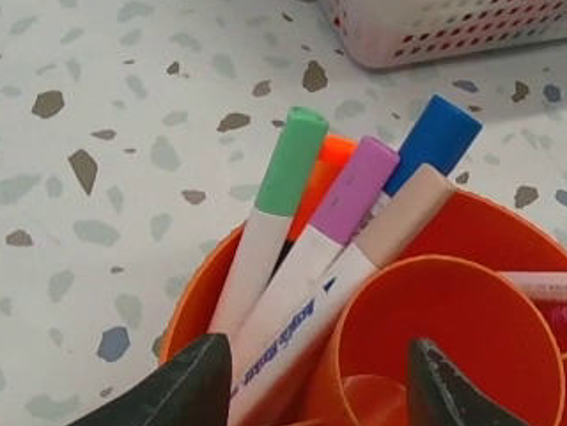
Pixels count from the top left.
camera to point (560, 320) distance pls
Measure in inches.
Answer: 8.4 inches
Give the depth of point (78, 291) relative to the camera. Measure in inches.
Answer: 11.9 inches
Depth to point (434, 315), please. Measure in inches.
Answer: 8.2 inches
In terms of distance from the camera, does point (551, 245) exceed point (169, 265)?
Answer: no
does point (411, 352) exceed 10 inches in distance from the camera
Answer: no
